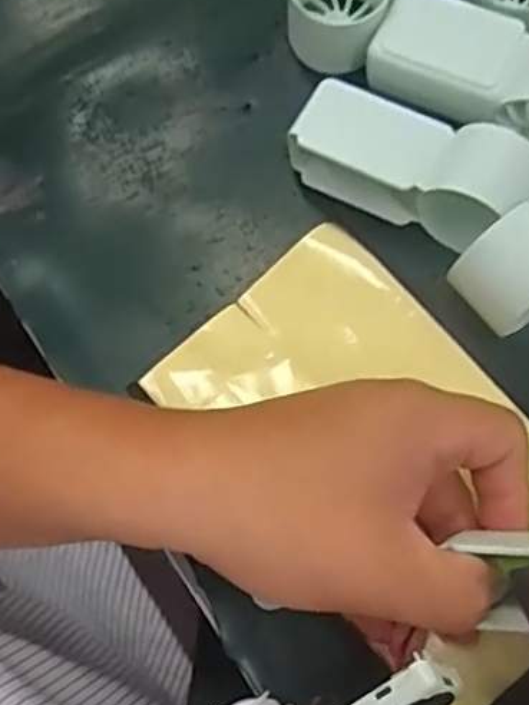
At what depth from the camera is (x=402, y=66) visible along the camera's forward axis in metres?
0.333

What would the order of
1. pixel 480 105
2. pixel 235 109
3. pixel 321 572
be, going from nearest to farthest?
pixel 321 572 → pixel 480 105 → pixel 235 109

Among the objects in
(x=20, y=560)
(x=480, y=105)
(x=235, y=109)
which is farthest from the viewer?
(x=20, y=560)

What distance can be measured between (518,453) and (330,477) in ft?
0.236

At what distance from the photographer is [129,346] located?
0.327 metres

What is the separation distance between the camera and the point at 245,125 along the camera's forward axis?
357mm

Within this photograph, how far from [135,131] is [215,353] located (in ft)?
0.335

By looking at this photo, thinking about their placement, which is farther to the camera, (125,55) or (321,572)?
(125,55)

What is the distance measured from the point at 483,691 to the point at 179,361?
165 mm

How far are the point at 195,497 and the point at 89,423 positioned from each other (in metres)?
0.040

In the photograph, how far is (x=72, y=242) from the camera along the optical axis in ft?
1.129

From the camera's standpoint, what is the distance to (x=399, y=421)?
0.244 m

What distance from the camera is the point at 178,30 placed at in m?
0.371

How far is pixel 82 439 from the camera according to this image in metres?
0.242

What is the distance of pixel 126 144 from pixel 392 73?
10.9cm

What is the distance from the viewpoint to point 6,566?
0.408 metres

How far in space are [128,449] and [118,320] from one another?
0.099 metres

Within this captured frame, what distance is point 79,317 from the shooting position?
0.332m

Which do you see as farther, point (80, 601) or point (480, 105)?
point (80, 601)

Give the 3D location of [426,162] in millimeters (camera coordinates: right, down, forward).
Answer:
(59, -68, 313)

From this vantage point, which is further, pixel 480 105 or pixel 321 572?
pixel 480 105

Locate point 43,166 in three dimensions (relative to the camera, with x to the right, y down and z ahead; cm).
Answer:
(-9.0, -7.4, 35.3)

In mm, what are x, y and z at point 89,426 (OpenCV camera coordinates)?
(-52, 22, 246)
